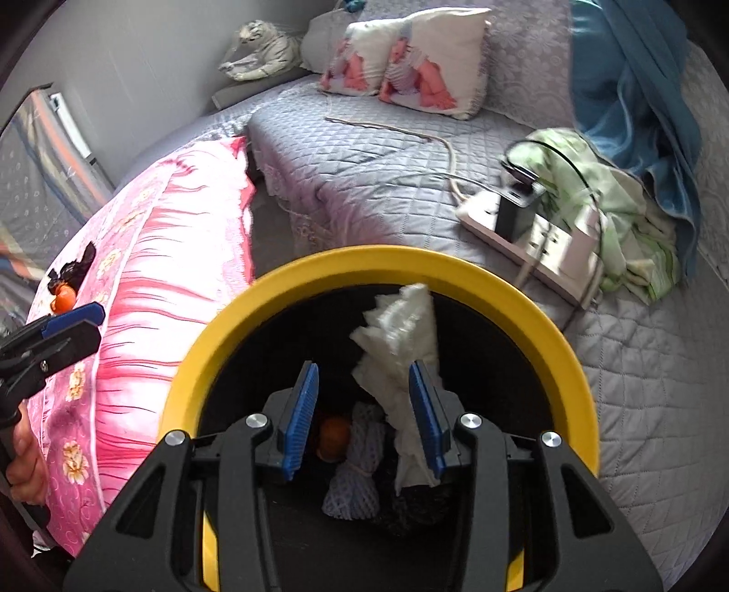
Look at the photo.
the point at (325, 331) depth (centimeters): 22.3
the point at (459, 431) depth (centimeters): 7.4
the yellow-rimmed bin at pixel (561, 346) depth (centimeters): 13.2
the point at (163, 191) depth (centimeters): 34.3
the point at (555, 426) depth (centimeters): 12.2
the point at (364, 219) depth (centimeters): 39.9
